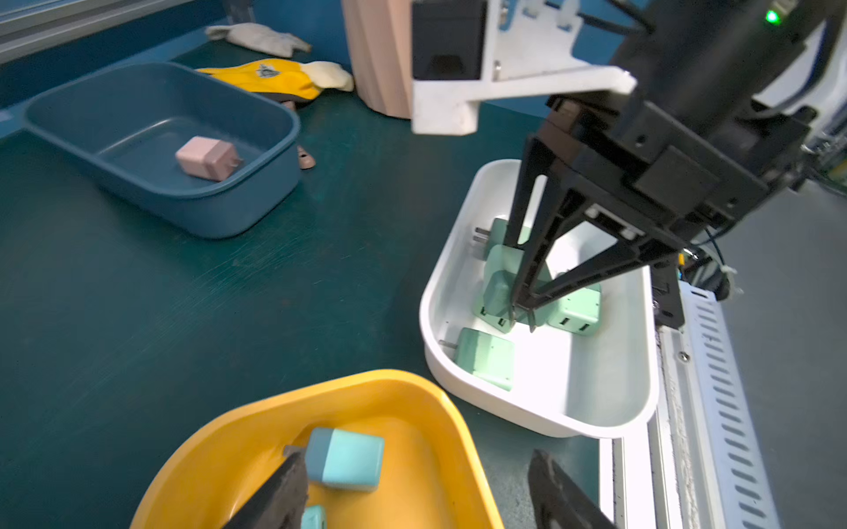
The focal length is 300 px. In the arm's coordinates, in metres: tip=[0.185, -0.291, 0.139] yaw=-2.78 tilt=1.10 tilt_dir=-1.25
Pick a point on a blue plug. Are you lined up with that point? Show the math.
Blue plug: at (343, 460)
Where the gripper would land, going straight down: (402, 480)
Error right in the picture ≈ -0.035 m
Error up in the picture ≈ 0.006 m
Picture right, in the arm's axes = (cos(yaw), sin(yaw)) = (cos(-2.78), sin(-2.78)) = (-0.935, -0.354)
Picture up, in the arm's axes = (-sin(yaw), cos(yaw)) = (0.354, -0.935)
Move = error right · picture right + error up · picture up = -0.035 · (-0.935, -0.354) + 0.006 · (0.354, -0.935) = (0.035, 0.007) m
New position = tip + move = (0.185, -0.291) + (0.035, 0.007) = (0.220, -0.284) m
Length of the move = √(0.035² + 0.007²) = 0.036 m
Lined up (within 0.02 m)? 0.036 ≥ 0.02, so no
